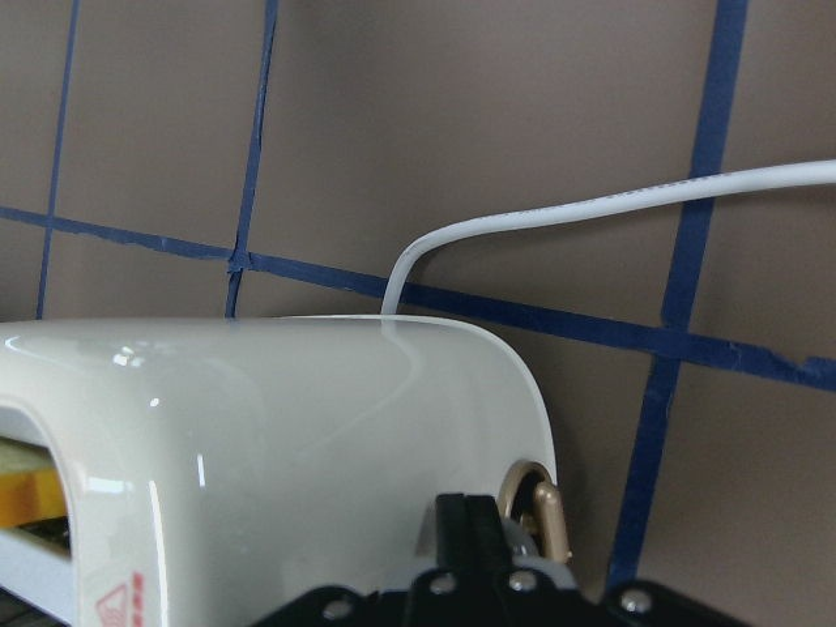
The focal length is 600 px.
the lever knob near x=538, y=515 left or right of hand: Right
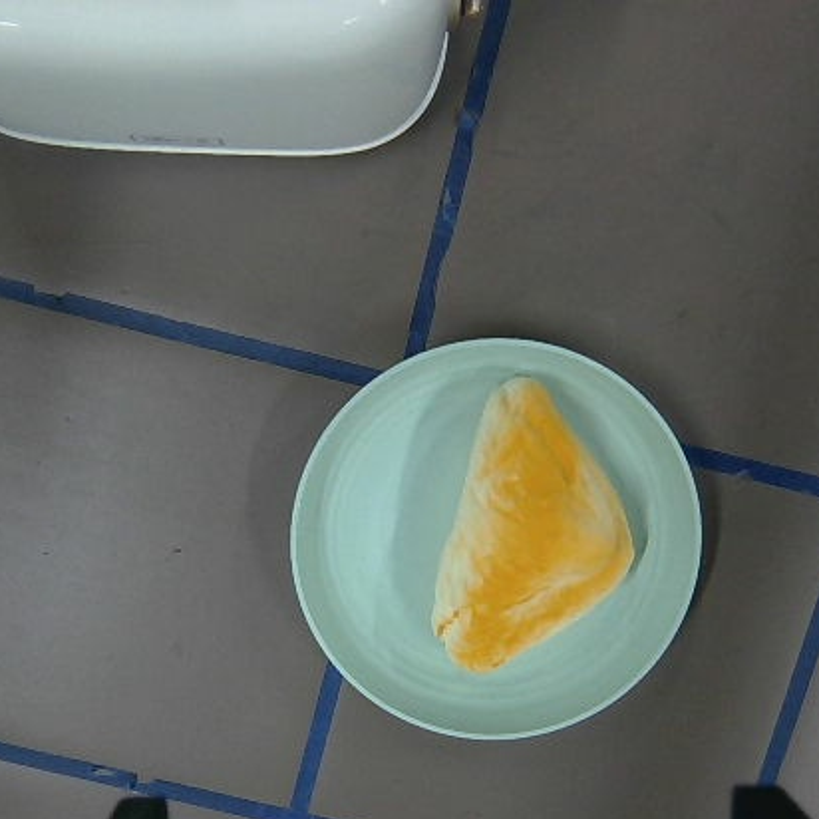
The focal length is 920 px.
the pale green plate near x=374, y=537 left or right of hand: Left
